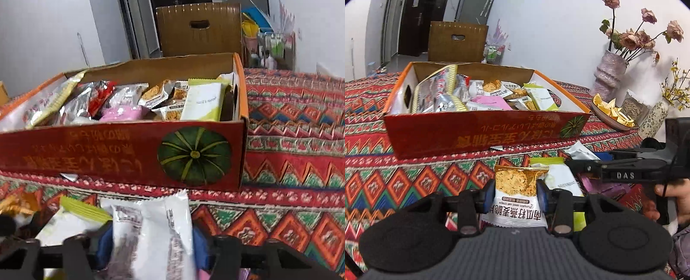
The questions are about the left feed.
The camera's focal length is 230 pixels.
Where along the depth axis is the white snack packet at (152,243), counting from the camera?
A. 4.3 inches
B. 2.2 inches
A. 4.3 inches

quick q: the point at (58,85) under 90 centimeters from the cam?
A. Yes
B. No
A. Yes

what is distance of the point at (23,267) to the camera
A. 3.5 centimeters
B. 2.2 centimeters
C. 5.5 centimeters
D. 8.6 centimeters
C. 5.5 centimeters

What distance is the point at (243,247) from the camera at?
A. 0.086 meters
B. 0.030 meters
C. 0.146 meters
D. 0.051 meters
A. 0.086 meters

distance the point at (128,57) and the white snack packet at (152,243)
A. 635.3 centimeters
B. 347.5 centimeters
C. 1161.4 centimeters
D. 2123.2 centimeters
B. 347.5 centimeters

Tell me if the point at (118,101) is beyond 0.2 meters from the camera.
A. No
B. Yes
B. Yes

